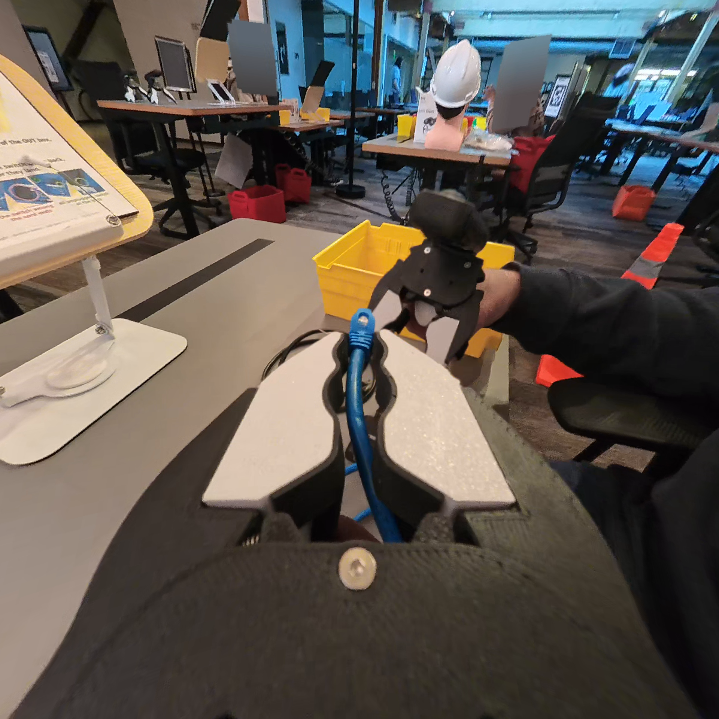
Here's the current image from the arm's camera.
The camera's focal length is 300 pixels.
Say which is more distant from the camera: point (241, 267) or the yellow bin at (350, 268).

point (241, 267)

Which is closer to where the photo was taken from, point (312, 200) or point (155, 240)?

point (155, 240)

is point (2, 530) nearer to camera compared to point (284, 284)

yes

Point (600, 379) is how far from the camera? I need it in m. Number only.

0.336

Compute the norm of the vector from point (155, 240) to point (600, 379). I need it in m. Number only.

3.051

